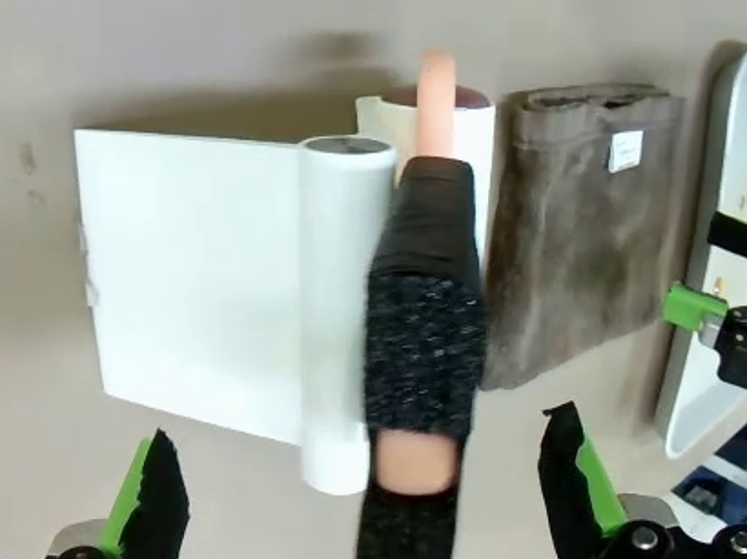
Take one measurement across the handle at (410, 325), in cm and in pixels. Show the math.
True span ≈ 2.0 cm
Opposite edges: (364, 324), (483, 329)
Span in the image = √((483 - 364)² + (329 - 324)²) = 119 px
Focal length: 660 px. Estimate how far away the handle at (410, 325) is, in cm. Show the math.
Depth = focal length × true span / span in the image = 660 × 2.0 / 119 = 11.1 cm
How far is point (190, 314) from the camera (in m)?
0.212
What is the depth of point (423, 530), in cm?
12.3
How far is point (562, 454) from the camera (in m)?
0.118
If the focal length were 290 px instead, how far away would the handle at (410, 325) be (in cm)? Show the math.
Depth = focal length × true span / span in the image = 290 × 2.0 / 119 = 4.9 cm
